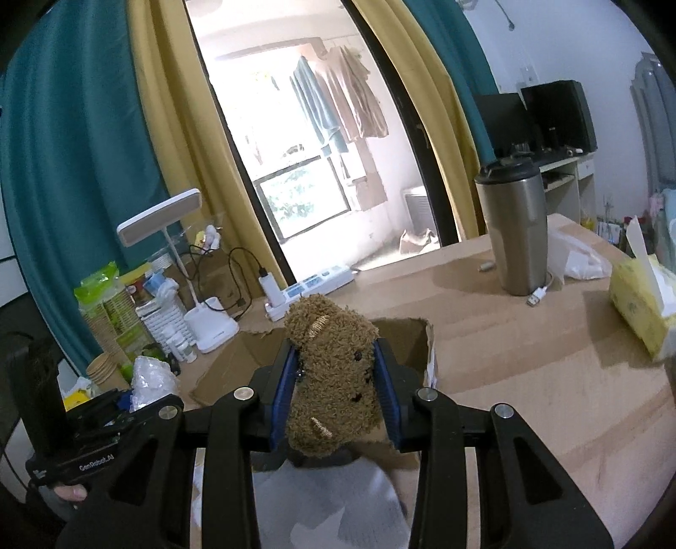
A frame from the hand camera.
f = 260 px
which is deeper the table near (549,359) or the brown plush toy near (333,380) table
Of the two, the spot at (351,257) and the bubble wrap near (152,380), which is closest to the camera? bubble wrap near (152,380)
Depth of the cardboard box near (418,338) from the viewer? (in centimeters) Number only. 23.5
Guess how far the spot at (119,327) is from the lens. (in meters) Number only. 0.427
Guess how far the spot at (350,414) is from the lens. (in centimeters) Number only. 10.6
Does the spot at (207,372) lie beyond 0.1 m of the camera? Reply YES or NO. YES
